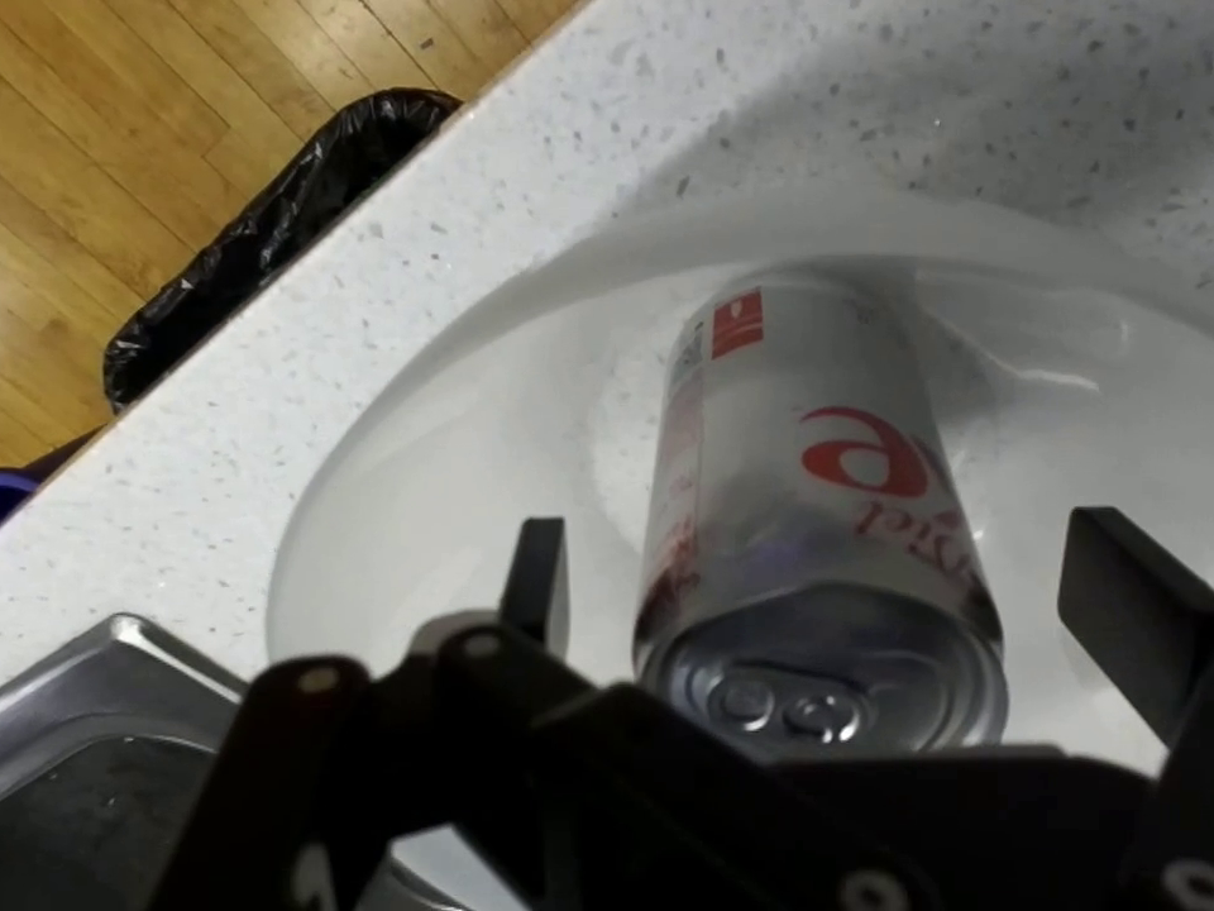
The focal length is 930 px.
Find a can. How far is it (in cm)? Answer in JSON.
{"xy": [816, 630], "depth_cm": 12.8}
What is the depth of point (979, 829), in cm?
8.8
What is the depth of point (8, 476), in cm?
78.7
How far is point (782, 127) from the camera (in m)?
0.192
